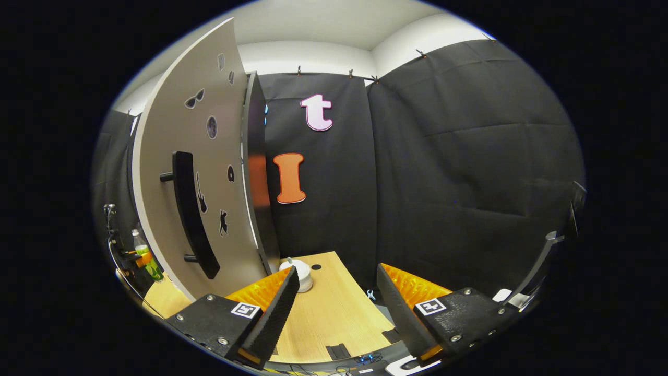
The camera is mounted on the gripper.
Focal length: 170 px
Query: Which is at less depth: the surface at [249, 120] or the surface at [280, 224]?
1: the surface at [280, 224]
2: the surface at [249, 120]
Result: 2
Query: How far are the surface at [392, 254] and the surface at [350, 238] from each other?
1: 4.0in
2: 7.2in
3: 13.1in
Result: 3
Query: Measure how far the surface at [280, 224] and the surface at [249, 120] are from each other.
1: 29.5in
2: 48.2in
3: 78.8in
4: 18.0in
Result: 1
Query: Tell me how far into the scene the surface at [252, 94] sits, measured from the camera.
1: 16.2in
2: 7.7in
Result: 1
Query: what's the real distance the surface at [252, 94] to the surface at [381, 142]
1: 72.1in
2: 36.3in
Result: 2
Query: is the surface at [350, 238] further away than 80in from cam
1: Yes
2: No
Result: 2
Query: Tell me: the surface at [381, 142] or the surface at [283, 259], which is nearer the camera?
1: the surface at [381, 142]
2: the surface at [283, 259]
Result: 2
